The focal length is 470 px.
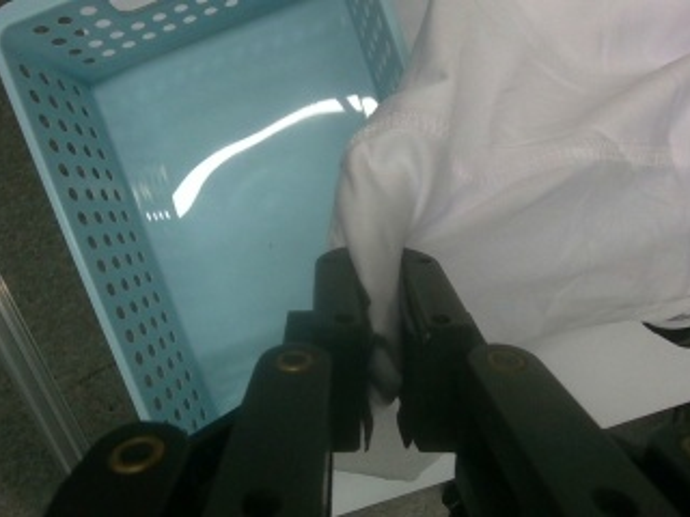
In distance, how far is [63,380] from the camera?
1052mm

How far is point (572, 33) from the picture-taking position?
0.162 metres

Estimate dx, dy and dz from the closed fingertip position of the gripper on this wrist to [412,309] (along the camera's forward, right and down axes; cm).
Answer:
(-2.7, 0.7, 0.2)

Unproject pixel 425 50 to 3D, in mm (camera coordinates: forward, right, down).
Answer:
(139, 24, -62)

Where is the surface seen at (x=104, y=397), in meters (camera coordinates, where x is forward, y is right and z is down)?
(1.057, -0.556, 0.322)

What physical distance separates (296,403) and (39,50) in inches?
12.06

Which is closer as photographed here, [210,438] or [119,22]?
[210,438]

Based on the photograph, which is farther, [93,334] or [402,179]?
[93,334]

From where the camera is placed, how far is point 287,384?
6.7 cm

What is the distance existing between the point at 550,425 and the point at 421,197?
0.058m

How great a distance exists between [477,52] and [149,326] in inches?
9.90

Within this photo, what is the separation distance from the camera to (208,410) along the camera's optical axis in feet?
1.108

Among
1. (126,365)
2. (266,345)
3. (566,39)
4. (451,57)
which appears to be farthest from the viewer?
(266,345)

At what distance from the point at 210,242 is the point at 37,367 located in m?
0.962

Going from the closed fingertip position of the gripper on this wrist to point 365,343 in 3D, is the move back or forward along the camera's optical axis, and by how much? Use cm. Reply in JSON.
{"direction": "back", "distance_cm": 3.1}

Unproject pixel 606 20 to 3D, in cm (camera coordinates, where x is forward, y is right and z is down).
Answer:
(16.6, 9.1, -8.3)

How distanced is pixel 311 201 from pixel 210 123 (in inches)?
3.55

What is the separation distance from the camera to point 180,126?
1.075 feet

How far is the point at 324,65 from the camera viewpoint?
0.324m

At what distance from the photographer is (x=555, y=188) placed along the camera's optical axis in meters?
0.149

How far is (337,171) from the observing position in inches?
13.03

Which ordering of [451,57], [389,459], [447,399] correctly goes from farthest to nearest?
1. [451,57]
2. [389,459]
3. [447,399]

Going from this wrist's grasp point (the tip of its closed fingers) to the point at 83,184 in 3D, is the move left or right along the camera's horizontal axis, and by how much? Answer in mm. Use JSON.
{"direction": "left", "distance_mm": 165}

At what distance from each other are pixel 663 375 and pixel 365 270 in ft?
1.183

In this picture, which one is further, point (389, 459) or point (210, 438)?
point (389, 459)

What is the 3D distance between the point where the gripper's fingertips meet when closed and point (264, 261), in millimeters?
233

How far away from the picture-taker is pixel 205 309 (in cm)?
34.1
